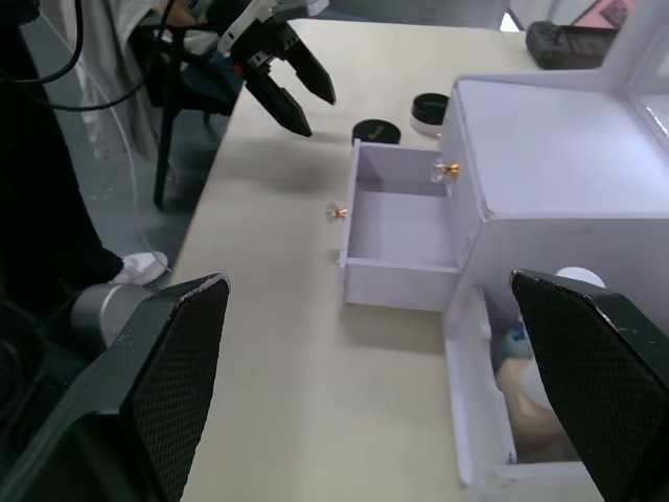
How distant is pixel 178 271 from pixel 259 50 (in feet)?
0.70

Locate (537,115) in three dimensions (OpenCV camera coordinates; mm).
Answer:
(145, -93, 297)

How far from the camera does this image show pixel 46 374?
35.7 centimetres

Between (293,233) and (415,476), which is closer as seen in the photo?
(415,476)

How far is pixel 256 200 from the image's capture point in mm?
408

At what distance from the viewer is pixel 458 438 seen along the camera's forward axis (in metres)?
0.25

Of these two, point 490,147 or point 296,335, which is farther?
point 296,335

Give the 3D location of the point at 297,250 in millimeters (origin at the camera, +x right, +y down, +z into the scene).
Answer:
(-34, 5, 366)

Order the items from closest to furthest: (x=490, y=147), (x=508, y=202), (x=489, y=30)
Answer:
(x=508, y=202), (x=490, y=147), (x=489, y=30)

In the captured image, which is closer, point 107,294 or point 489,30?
point 107,294

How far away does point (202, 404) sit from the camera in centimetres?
8.1

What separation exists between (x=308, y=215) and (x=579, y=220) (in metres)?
0.23

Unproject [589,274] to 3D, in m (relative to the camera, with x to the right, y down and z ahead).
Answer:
(0.125, 0.015, 0.205)

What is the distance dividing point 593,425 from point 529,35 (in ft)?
2.42

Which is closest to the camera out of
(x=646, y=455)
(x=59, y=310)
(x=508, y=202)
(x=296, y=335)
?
(x=646, y=455)

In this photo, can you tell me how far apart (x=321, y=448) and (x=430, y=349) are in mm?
104

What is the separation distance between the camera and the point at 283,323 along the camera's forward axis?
0.32m

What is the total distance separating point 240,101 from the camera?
1.730ft

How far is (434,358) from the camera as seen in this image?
0.30 metres

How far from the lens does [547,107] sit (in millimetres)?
306

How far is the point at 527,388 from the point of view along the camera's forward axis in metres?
0.20

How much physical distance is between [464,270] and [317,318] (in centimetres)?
12.0

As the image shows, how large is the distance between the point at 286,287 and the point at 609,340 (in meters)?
0.29
